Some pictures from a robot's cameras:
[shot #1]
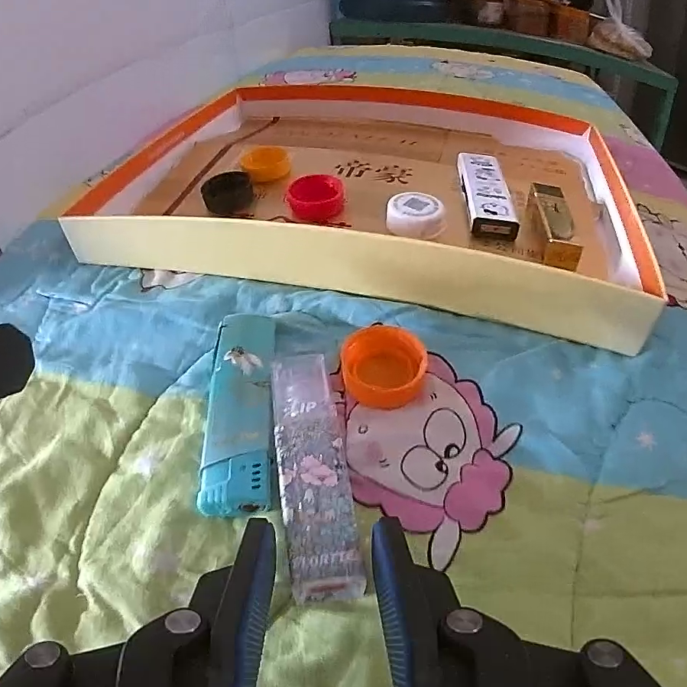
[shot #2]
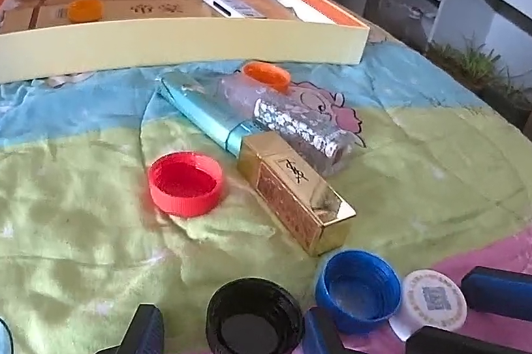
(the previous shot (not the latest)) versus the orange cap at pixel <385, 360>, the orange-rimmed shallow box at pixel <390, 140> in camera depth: farther
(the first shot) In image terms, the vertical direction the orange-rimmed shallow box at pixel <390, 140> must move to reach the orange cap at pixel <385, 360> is down.
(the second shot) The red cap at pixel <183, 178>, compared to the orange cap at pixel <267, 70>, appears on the left side in the image.
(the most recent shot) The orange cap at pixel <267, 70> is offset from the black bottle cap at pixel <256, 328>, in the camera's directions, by 1.4 cm to the right, 13.0 cm up and 12.2 cm forward.
